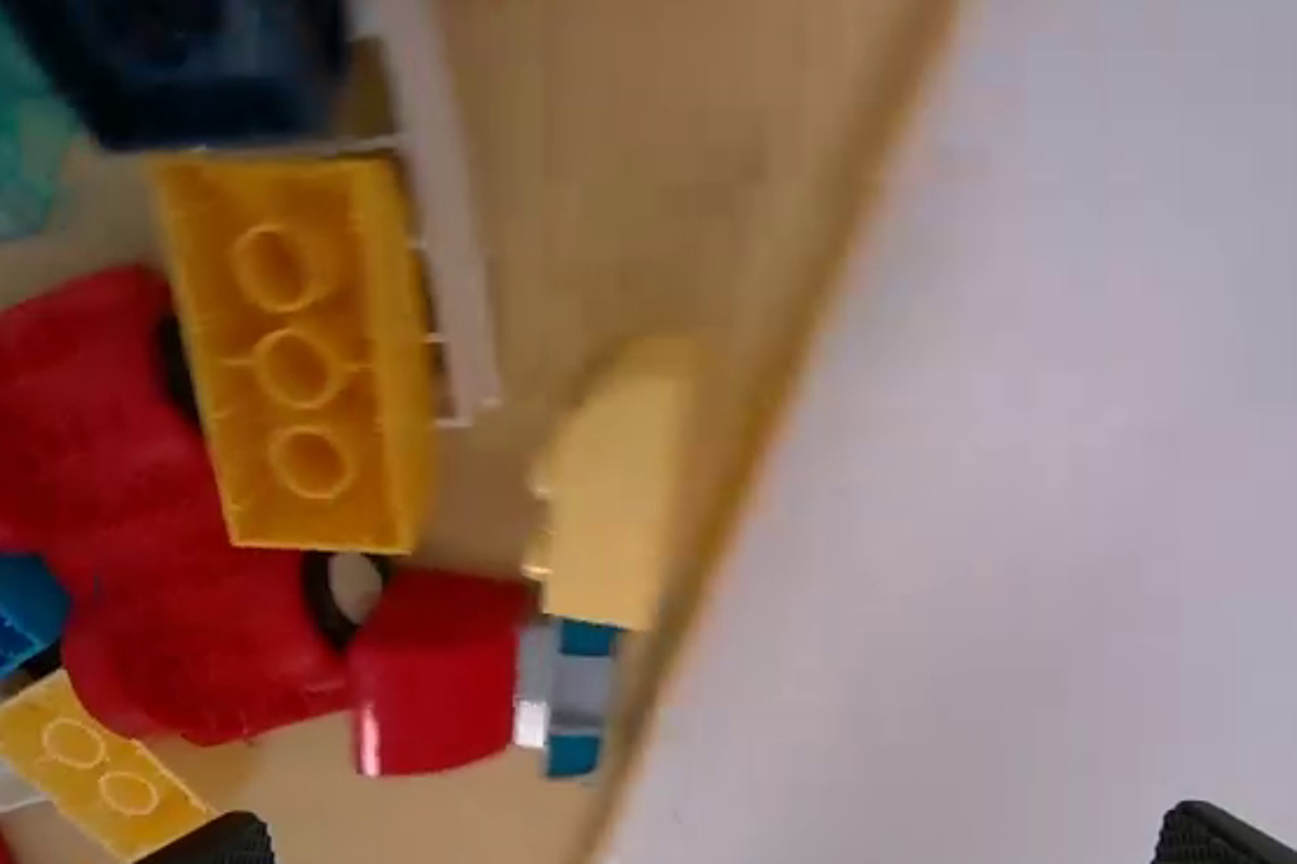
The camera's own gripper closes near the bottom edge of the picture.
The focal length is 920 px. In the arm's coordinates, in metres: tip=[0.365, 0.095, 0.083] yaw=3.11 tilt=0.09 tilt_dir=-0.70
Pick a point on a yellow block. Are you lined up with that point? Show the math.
Yellow block: at (296, 263)
Where the gripper would land: (752, 488)
Offset right in the picture ≈ -0.074 m
Offset up in the picture ≈ 0.051 m
Picture right, in the arm's axes = (cos(yaw), sin(yaw)) = (cos(3.11), sin(3.11)) = (-1.000, 0.032)
Picture up, in the arm's axes = (-sin(yaw), cos(yaw)) = (-0.032, -1.000)
Move = offset right × picture right + offset up × picture up = -0.074 × (-1.000, 0.032) + 0.051 × (-0.032, -1.000) = (0.072, -0.053) m
Goal = tip + move = (0.365, 0.095) + (0.072, -0.053) = (0.437, 0.042) m
Distance to move = √(0.072² + (-0.053)²) = 0.089 m
Lined up (within 0.02 m)? 0.089 ≥ 0.02, so no
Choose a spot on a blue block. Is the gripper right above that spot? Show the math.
Blue block: at (3, 600)
Where the gripper would land: (752, 488)
Offset right in the picture ≈ -0.153 m
Offset up in the picture ≈ -0.017 m
Picture right, in the arm's axes = (cos(yaw), sin(yaw)) = (cos(3.11), sin(3.11)) = (-1.000, 0.032)
Picture up, in the arm's axes = (-sin(yaw), cos(yaw)) = (-0.032, -1.000)
Move = offset right × picture right + offset up × picture up = -0.153 × (-1.000, 0.032) + (-0.017) × (-0.032, -1.000) = (0.154, 0.012) m
Goal = tip + move = (0.365, 0.095) + (0.154, 0.012) = (0.519, 0.107) m
Distance to move = √(0.154² + 0.012²) = 0.154 m
Lined up (within 0.02 m)? 0.154 ≥ 0.02, so no
